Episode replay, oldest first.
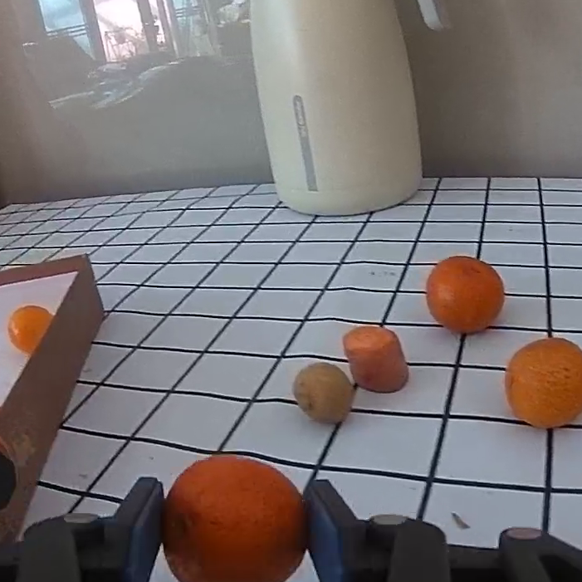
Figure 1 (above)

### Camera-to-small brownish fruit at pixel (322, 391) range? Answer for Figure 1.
266 millimetres.

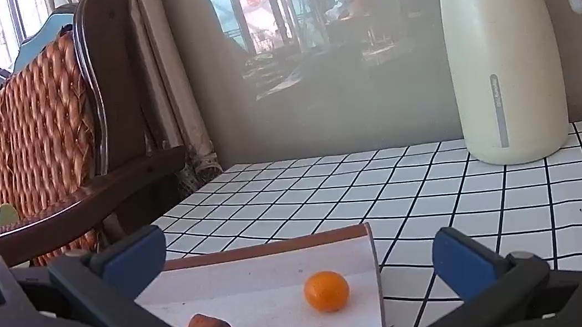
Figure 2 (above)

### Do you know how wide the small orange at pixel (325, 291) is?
33 millimetres.

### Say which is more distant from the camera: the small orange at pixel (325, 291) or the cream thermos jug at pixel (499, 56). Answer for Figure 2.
The cream thermos jug.

